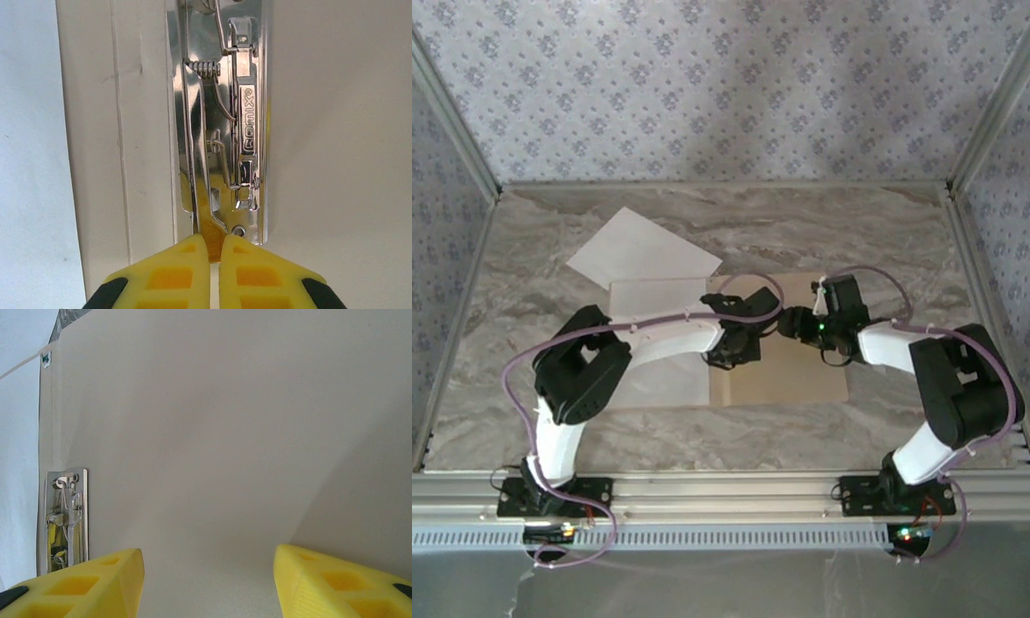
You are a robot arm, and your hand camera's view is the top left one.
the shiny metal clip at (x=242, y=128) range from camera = 88 millimeters
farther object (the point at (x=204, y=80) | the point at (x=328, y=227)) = the point at (x=328, y=227)
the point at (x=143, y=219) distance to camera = 105 millimeters
